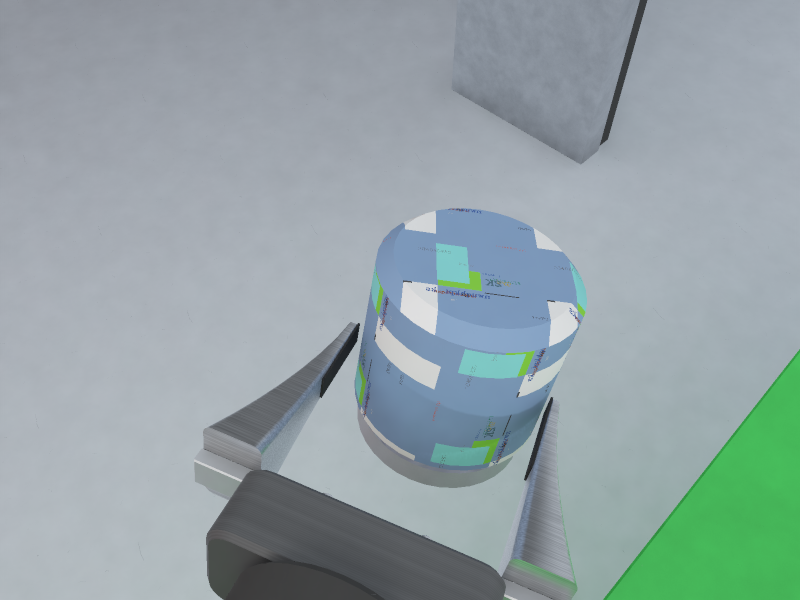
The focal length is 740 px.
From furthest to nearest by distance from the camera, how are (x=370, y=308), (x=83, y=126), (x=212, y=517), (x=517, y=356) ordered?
(x=83, y=126)
(x=212, y=517)
(x=370, y=308)
(x=517, y=356)

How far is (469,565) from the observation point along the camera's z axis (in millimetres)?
221

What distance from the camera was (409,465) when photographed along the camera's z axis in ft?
1.037

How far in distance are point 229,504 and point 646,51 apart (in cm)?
227.2

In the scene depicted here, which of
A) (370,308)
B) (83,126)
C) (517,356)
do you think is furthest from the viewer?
(83,126)

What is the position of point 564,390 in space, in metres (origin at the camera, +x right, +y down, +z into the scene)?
(0.330, 0.182, 1.484)

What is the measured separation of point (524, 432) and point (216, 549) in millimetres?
139

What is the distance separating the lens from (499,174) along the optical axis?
6.142 ft

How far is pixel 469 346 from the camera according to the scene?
26.0 cm

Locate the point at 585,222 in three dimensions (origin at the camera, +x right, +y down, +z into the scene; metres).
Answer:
(0.444, -0.185, 1.770)

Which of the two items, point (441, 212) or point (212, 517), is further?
point (212, 517)

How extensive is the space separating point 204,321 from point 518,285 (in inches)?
54.65

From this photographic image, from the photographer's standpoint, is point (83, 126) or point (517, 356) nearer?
point (517, 356)

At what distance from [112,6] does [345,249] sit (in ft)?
4.254

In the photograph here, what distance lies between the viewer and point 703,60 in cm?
217.5

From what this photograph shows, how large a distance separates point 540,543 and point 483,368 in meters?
0.062

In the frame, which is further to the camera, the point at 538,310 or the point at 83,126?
the point at 83,126

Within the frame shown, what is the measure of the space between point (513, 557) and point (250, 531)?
81mm

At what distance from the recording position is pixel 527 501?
25.3 centimetres

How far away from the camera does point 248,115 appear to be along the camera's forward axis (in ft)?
6.609

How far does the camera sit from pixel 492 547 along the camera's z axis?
128.9 cm

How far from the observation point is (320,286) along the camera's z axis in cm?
164.7

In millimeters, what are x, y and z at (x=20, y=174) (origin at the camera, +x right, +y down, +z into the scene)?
(-959, -317, 1869)
